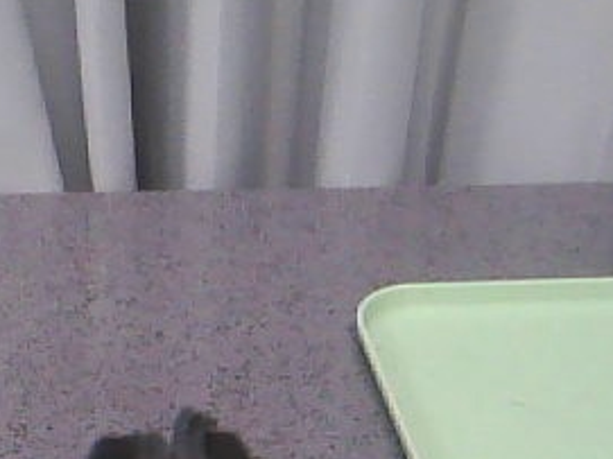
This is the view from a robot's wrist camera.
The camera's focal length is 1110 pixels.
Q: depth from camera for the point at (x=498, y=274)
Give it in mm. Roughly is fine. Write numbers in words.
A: Six hundred four millimetres
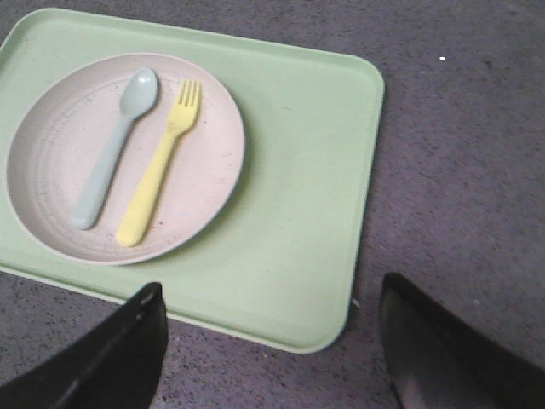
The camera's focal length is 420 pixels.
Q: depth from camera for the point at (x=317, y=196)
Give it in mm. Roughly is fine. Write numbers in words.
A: Three hundred forty-nine millimetres
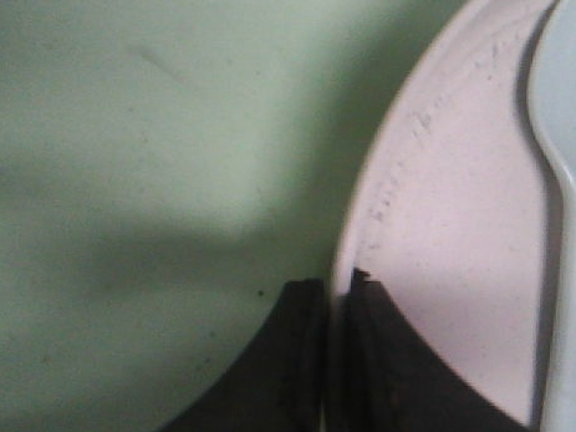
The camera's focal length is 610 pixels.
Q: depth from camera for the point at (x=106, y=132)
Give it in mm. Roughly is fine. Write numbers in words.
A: One hundred twenty-six millimetres
